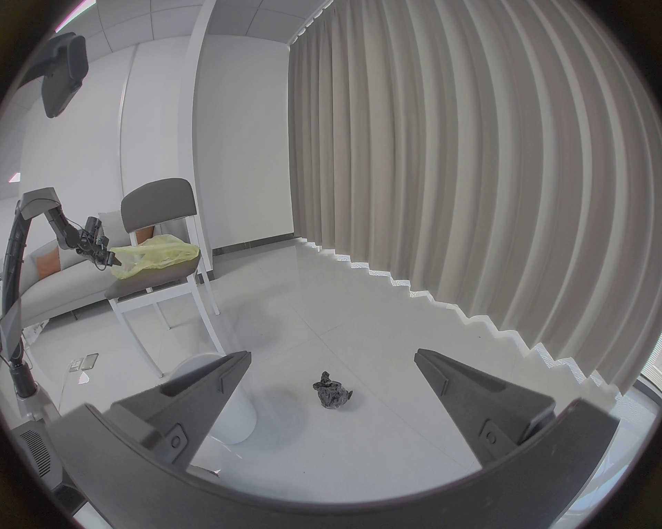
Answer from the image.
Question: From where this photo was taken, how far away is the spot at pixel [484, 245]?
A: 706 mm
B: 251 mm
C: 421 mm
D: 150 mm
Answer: A

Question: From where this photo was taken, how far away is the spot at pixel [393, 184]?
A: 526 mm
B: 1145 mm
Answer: B

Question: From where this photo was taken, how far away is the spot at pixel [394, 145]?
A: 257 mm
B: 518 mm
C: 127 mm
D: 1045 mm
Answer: D

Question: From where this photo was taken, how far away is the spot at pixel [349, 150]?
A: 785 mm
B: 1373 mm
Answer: B

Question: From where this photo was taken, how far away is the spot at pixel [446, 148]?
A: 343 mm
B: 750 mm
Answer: B

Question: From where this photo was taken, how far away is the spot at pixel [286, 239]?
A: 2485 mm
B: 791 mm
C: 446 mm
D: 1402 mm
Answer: A

